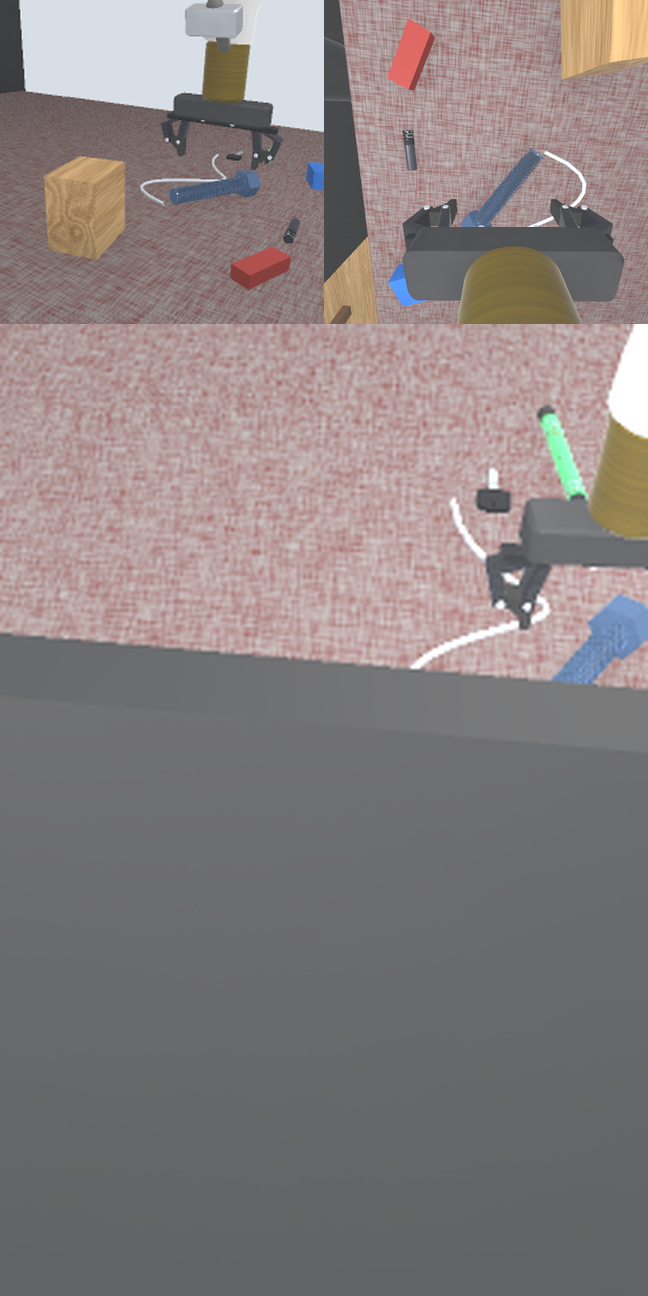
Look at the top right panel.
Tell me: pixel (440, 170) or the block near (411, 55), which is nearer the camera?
block near (411, 55)
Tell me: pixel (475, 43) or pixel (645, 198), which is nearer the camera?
pixel (475, 43)
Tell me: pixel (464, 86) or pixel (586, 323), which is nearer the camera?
pixel (464, 86)
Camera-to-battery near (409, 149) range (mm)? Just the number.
193
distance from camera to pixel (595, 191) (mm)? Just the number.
216
